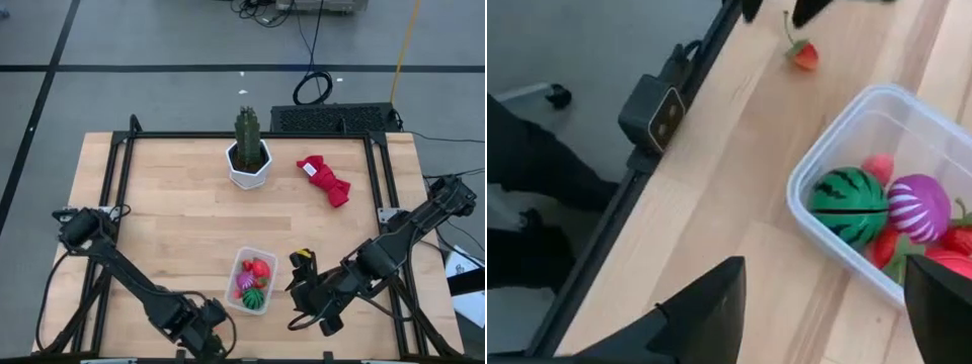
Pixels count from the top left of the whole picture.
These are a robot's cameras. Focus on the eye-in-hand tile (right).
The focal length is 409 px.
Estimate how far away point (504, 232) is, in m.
0.821
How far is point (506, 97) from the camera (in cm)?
106.1
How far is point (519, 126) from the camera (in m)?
0.744
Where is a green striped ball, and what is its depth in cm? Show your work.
Position in the image: (845, 200)
Edge pixels: (824, 176), (879, 231)
Span in pixels = √((879 − 824)² + (231 − 176)²) = 78 px
Physical span ≈ 5.5 cm
Depth = focal length × physical span / span in pixels = 409 × 5.5 / 78 = 28.8 cm
